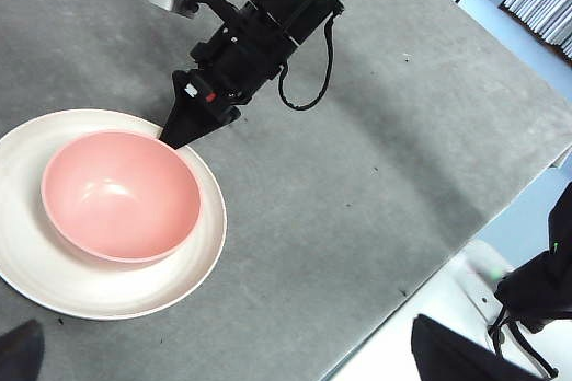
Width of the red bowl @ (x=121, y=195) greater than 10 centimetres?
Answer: Yes.
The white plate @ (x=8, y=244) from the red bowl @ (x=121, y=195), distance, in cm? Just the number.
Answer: 10.2
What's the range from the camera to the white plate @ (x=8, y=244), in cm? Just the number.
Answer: 37.6
